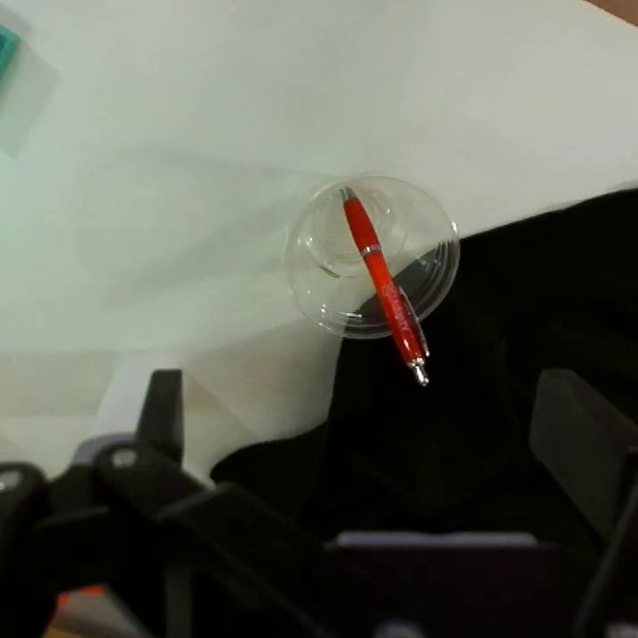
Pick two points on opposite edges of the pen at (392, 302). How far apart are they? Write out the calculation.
True span ≈ 13.7 cm
Endpoints: (345, 199), (428, 381)
Apparent span = √((428 − 345)² + (381 − 199)²) = 200 px
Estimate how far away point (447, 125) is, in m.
0.394
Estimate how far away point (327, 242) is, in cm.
42.9
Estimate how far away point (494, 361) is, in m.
0.426
